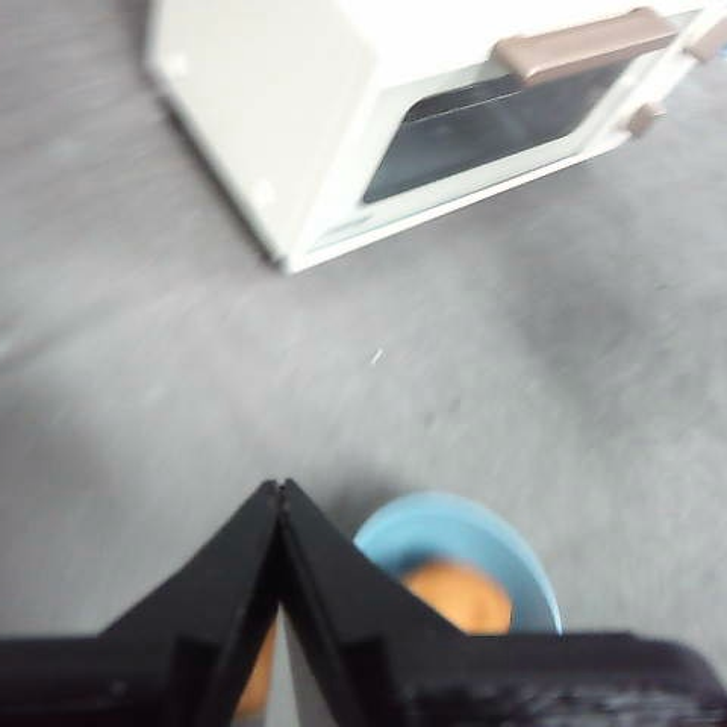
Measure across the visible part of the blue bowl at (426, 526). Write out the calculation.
Physical size ≈ 10.1 cm
Edge pixels: (376, 512), (553, 595)
Apparent size = √((553 - 376)² + (595 - 512)²) = 195 px
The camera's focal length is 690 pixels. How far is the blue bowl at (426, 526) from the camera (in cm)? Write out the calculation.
Distance = focal length · physical size / apparent size = 690 · 10.1 / 195 = 35.7 cm
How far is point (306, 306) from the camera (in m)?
0.488
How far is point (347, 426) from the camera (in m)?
0.449
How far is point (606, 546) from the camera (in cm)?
45.0
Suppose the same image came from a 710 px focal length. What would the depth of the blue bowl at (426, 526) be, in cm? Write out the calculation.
Distance = focal length · physical size / apparent size = 710 · 10.1 / 195 = 36.8 cm
